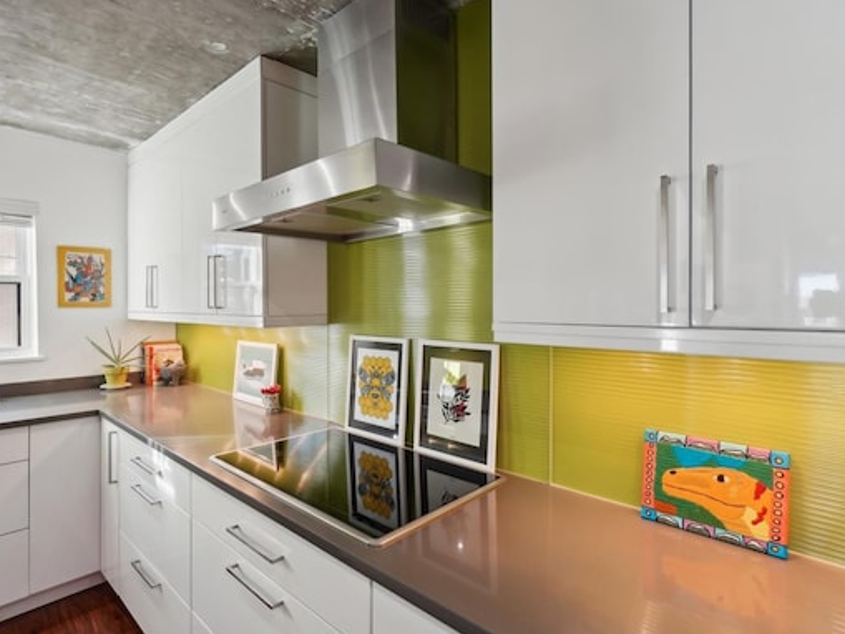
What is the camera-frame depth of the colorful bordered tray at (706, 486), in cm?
105.6
